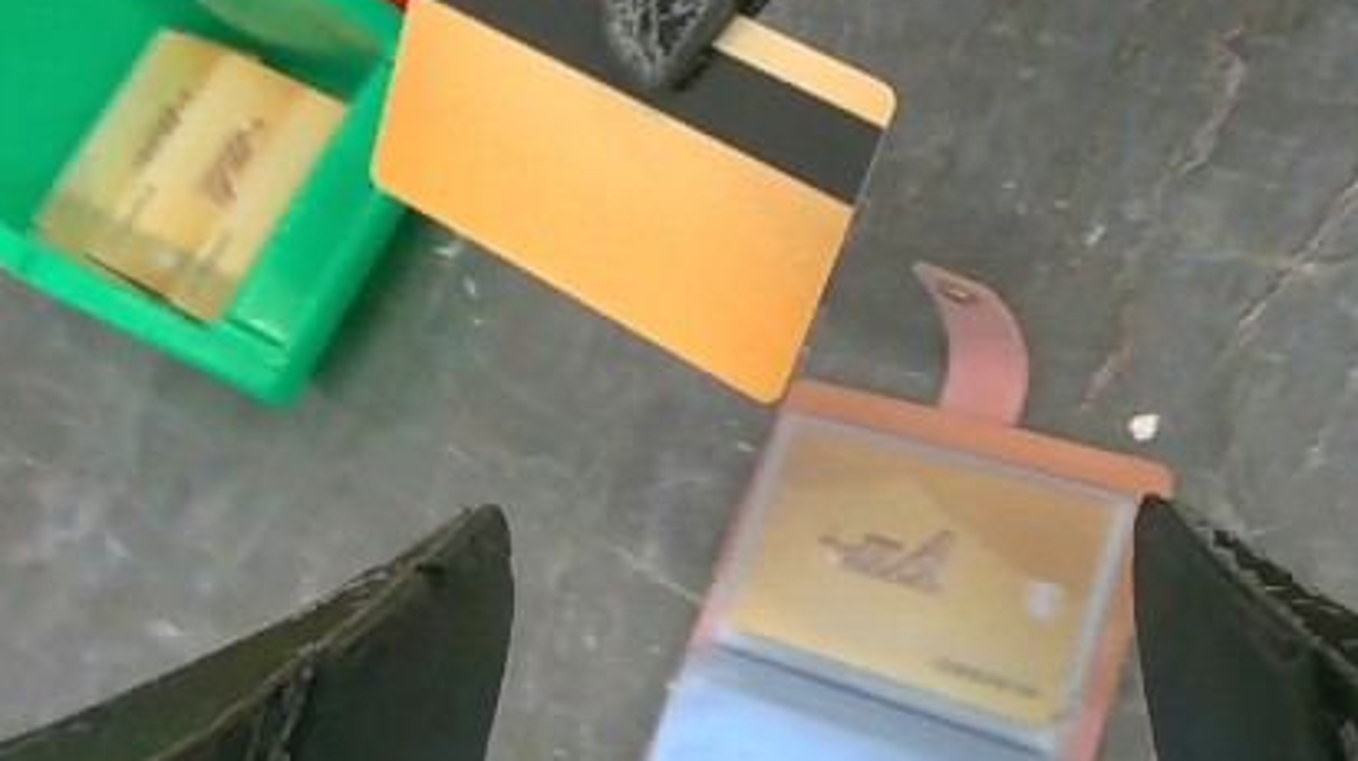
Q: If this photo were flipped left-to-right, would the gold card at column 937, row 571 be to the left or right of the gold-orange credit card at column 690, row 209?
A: left
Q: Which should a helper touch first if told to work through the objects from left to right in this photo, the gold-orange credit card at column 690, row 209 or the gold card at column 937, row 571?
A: the gold-orange credit card
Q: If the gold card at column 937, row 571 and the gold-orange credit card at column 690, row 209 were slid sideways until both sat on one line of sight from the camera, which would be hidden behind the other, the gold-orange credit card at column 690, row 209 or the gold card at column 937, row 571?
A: the gold card
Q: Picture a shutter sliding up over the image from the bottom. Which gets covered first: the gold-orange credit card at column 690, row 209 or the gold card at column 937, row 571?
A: the gold card
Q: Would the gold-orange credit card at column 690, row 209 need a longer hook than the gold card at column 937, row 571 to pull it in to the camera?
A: no
